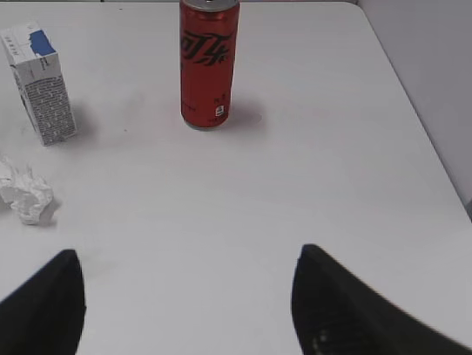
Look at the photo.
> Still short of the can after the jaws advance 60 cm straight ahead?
no
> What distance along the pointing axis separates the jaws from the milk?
31.5 cm from the fingertips.
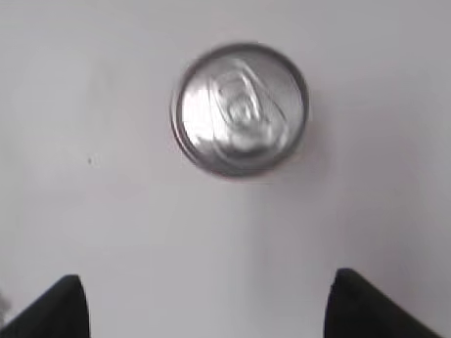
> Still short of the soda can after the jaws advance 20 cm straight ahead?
no
